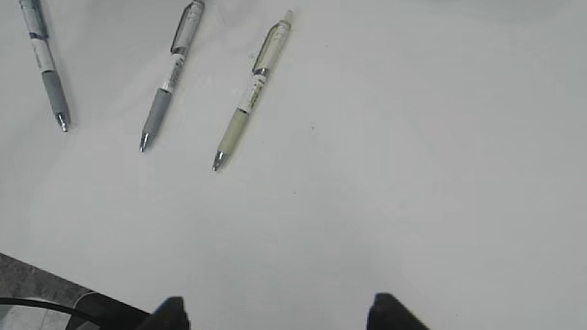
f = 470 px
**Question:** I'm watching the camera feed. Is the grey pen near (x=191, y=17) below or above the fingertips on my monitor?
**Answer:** In the photo, the grey pen near (x=191, y=17) is above the fingertips.

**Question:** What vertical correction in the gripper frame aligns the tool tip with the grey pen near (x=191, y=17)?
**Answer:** Move the gripper 5 centimeters up.

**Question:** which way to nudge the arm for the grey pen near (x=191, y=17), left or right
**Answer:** Left, judging by the image.

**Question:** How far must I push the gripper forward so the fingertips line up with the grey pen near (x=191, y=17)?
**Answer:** The grey pen near (x=191, y=17) is 34 centimeters ahead.

